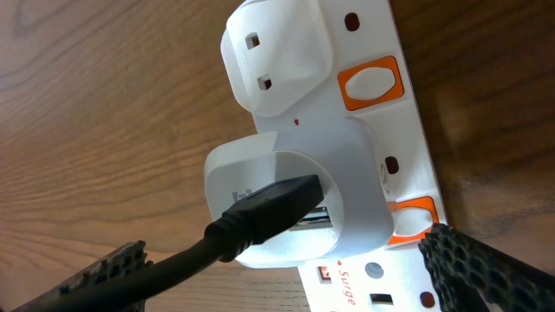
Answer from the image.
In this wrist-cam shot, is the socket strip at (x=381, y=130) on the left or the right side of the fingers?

Right

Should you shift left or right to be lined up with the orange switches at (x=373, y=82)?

Right

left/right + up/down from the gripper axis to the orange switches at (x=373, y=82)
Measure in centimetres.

Right by 4 cm, up by 5 cm

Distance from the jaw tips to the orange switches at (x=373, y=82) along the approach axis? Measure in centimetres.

Roughly 3 cm

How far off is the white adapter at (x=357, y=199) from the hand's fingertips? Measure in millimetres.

Roughly 36 mm

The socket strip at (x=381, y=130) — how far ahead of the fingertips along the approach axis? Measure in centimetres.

Roughly 3 cm

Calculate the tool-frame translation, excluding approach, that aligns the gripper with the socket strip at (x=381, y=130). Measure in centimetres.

Right by 4 cm, up by 4 cm

